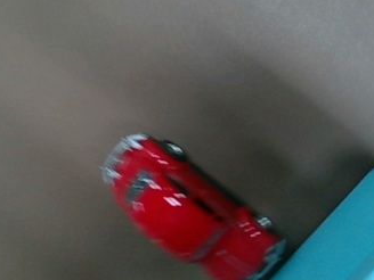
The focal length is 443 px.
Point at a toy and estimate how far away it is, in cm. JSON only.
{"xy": [192, 208], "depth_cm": 24.1}
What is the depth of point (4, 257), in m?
0.313
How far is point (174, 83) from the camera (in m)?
0.262
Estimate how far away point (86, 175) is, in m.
0.287
